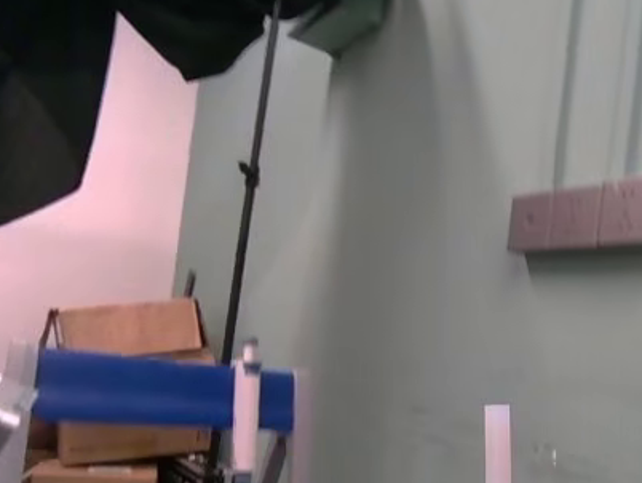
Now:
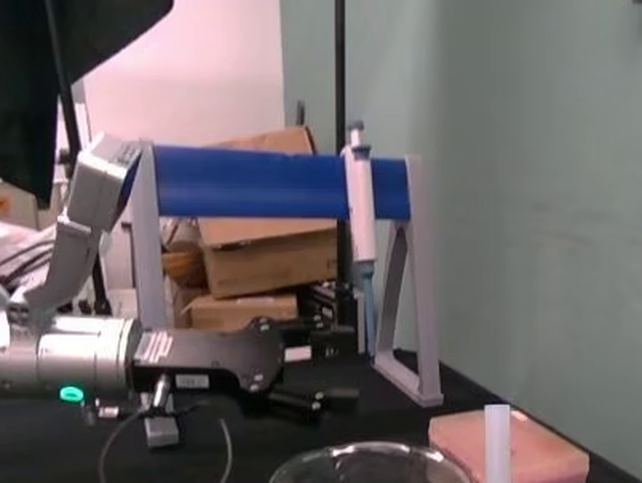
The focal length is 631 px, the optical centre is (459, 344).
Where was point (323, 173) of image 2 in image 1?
[211, 383]
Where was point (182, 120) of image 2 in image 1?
[62, 274]
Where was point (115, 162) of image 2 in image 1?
[11, 410]
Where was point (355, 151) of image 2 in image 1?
[246, 366]
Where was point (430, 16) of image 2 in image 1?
[329, 223]
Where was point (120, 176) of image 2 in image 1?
[13, 424]
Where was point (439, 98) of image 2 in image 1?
[331, 295]
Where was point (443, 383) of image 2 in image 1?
out of view
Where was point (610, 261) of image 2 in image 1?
[480, 471]
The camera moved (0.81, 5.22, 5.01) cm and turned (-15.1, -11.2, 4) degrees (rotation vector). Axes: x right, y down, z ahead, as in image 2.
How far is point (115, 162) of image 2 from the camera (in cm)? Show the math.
Same point in image 1: (11, 410)
Lens distortion: too large to triangulate
Depth ≈ 33.8 cm
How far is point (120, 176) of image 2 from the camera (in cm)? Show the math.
Same point in image 1: (13, 424)
Lens distortion: too large to triangulate
Depth ≈ 33.7 cm
